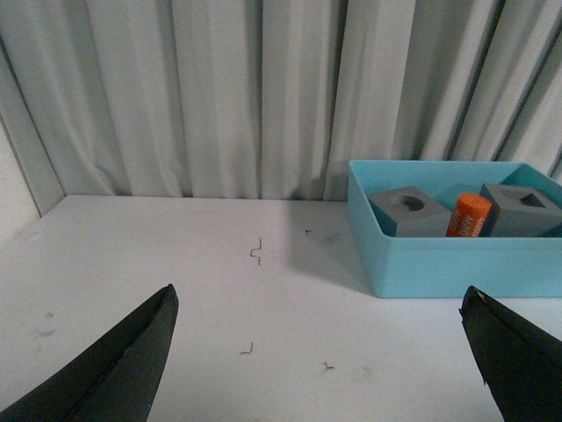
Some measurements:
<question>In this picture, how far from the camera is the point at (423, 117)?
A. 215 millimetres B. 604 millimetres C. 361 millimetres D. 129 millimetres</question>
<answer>B. 604 millimetres</answer>
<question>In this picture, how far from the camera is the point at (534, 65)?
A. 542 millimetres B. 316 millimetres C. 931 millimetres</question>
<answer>A. 542 millimetres</answer>
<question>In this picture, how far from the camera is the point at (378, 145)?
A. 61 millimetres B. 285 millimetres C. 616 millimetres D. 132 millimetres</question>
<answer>C. 616 millimetres</answer>
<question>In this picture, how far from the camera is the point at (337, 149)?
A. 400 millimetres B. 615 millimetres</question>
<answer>B. 615 millimetres</answer>
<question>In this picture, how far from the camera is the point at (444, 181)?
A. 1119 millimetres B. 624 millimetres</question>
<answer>B. 624 millimetres</answer>
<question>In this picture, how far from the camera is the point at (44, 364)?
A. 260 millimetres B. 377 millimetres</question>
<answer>B. 377 millimetres</answer>
